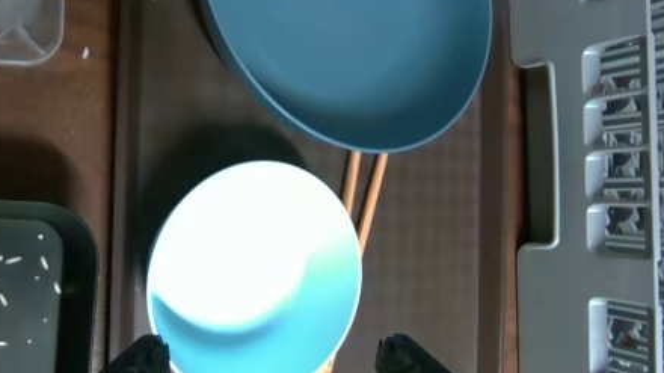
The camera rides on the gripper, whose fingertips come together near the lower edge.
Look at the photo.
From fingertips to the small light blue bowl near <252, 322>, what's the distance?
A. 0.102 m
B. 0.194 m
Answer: B
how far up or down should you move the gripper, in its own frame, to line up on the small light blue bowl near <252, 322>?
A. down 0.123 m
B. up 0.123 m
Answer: A
